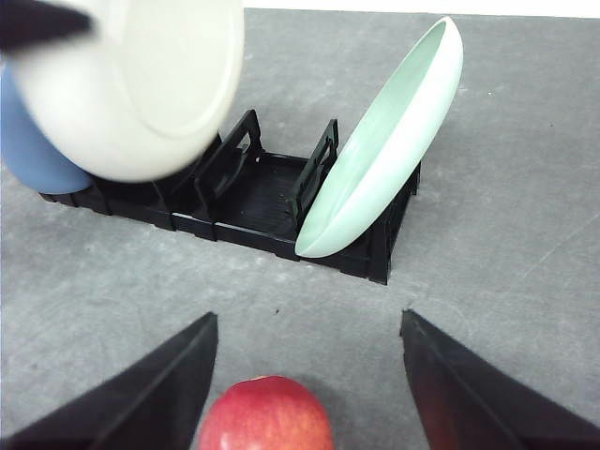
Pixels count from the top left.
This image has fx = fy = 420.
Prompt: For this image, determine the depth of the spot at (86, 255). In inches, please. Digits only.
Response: 16.7

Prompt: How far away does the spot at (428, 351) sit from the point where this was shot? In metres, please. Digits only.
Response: 0.100

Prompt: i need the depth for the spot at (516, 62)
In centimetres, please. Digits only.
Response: 53.5

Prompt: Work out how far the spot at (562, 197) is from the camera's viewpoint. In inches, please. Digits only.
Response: 15.2

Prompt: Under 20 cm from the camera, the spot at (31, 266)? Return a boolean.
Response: False

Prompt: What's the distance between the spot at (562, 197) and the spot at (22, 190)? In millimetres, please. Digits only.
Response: 587

